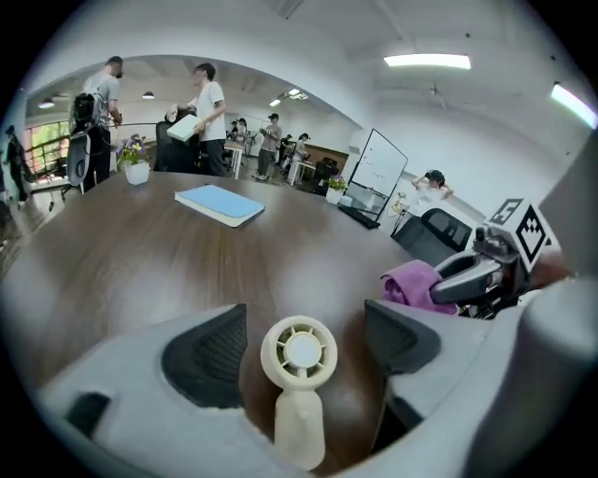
What distance separates the spot at pixel x=308, y=147 from the camera?
A: 3.30 m
B: 6.52 m
C: 4.64 m
C
What distance separates the spot at pixel x=239, y=147 from the camera?
A: 0.74 m
B: 2.34 m
C: 1.31 m
D: 4.17 m
B
What distance separates the spot at pixel x=355, y=331 from the camera?
A: 0.18 m
B: 0.31 m
A
What distance separates the spot at pixel x=285, y=171 from the camera?
A: 2.31 m
B: 1.14 m
C: 4.69 m
C
What distance separates the spot at pixel x=359, y=153 from the camera?
A: 14.97 m
B: 32.42 m
C: 3.19 m
D: 6.92 m
C
What distance separates the spot at pixel x=356, y=127 from the camera?
A: 2.99 m
B: 1.44 m
A
How far would I have to move to get from the spot at pixel x=285, y=171 to the spot at pixel x=308, y=147 in a straight line?
A: 0.25 m
B: 0.43 m
C: 0.73 m
D: 1.23 m
D
What's the spatial distance between the spot at pixel x=333, y=128 and the spot at pixel x=356, y=127?
A: 0.63 m
B: 0.97 m
B
